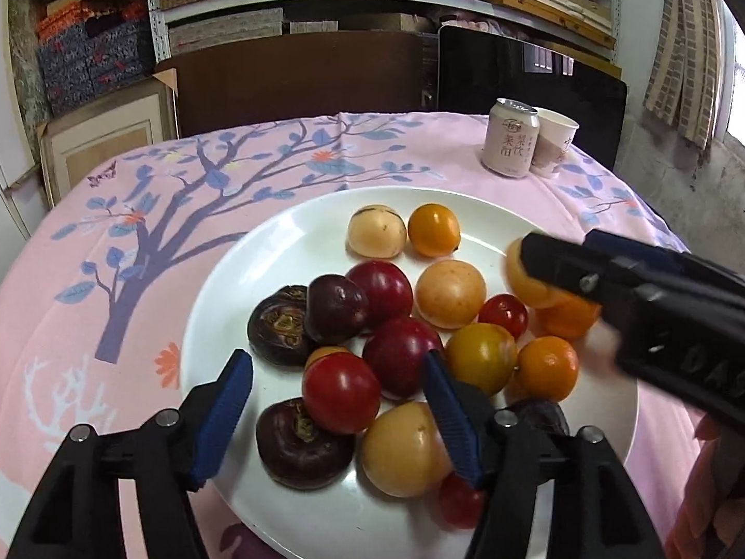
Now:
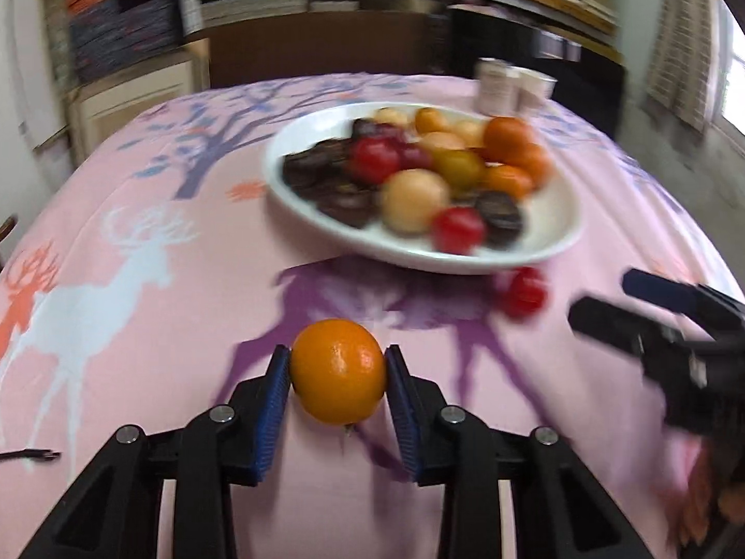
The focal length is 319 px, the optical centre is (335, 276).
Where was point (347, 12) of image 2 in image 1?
[328, 33]
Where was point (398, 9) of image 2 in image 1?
[384, 28]
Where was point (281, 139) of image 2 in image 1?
[212, 291]
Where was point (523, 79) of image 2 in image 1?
[542, 126]
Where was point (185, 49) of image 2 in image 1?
[154, 80]
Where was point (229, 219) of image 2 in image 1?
hidden
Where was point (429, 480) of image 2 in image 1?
on the gripper
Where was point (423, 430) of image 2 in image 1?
on the gripper
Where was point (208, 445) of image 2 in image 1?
on the gripper
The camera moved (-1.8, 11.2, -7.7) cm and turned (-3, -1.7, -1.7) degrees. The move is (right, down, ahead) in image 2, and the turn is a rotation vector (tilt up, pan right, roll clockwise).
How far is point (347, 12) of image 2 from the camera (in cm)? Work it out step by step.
Same point in image 1: (328, 33)
Lens distortion: too large to triangulate
Depth ≈ 83.0 cm
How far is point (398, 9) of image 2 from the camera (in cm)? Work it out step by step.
Same point in image 1: (384, 28)
Lens distortion: too large to triangulate
Depth ≈ 86.7 cm
